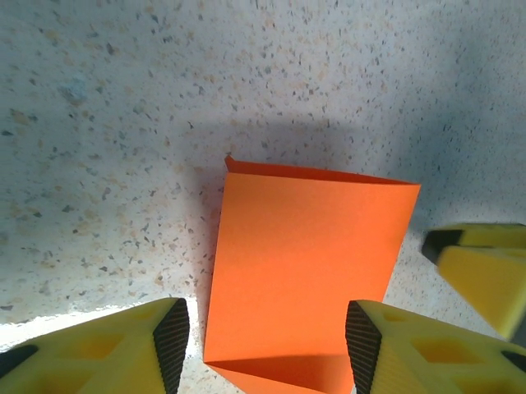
**Advance the TCP 2cm along its approach direction: would it remain short of the paper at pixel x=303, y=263? True or false?**
True.

**On which side, left or right, of the fingers is the paper?**
Right.

